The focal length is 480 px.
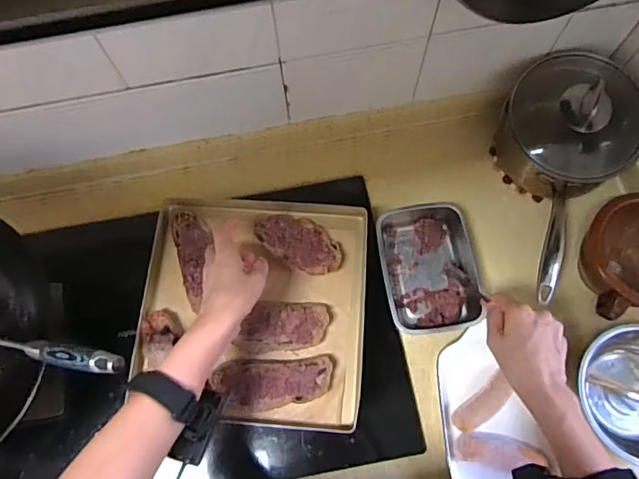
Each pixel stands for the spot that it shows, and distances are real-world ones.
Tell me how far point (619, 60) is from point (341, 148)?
423mm

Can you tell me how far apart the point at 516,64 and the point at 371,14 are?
10.60 inches

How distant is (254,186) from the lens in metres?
0.80

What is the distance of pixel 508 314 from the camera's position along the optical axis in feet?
1.70

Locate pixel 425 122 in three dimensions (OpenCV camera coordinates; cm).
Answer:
(16.8, -18.4, 76.3)

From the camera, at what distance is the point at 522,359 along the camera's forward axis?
0.48 metres

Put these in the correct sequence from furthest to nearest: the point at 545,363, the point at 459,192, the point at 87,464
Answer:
the point at 459,192 > the point at 545,363 > the point at 87,464

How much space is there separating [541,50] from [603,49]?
101 millimetres

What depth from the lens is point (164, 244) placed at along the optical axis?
64.9cm

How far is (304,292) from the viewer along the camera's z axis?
0.64 metres

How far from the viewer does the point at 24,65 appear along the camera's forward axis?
568 millimetres

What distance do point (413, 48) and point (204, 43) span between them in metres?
0.27

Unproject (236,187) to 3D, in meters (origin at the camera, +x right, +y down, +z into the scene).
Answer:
(-0.139, -0.086, 0.805)

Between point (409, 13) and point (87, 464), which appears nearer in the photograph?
point (87, 464)

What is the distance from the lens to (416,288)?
71.4cm

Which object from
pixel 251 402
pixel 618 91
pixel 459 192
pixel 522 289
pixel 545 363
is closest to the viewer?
pixel 545 363

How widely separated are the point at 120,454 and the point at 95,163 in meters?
0.50

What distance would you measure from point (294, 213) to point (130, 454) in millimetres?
366

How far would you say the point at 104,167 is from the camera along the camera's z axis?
754mm

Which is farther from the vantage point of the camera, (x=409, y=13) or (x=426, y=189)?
(x=426, y=189)

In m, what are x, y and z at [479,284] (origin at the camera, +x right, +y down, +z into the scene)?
(0.219, 0.062, 0.660)

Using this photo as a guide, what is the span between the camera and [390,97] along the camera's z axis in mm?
727

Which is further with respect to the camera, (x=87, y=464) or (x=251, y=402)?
(x=251, y=402)
